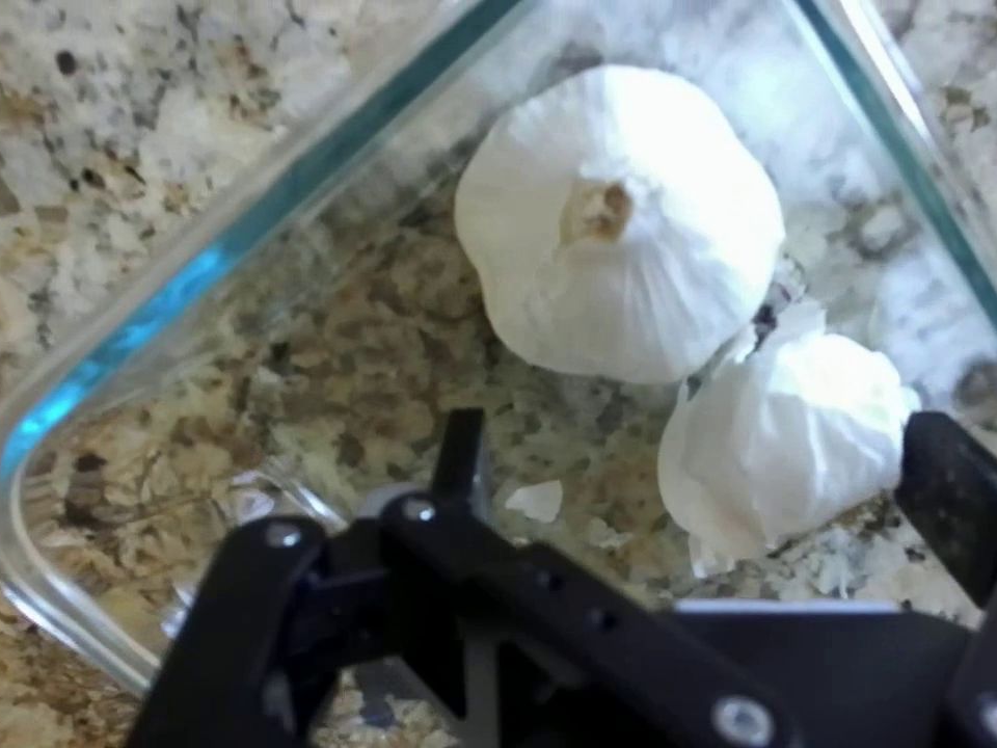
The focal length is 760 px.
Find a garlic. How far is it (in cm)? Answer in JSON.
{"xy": [616, 211], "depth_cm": 12.5}
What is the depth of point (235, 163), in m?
0.17
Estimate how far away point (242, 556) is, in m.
0.10
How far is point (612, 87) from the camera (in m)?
0.14
